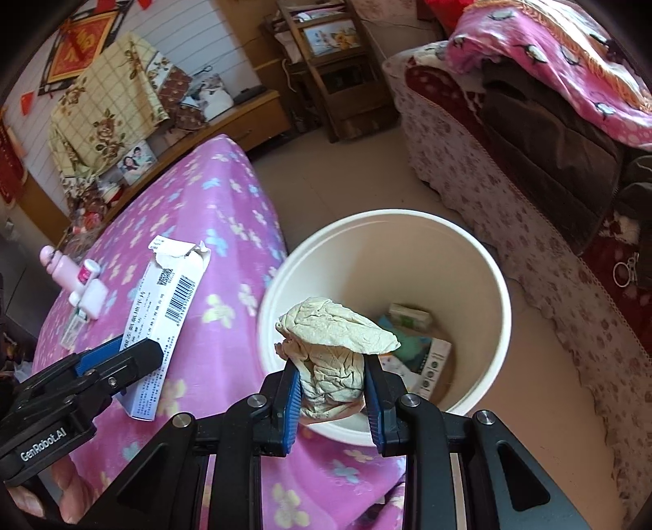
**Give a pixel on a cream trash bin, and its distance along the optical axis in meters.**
(499,310), 0.194 m

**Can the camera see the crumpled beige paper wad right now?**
yes

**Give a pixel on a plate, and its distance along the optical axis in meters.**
The camera can't see the plate from here.

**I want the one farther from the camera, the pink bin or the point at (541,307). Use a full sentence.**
I don't see a pink bin.

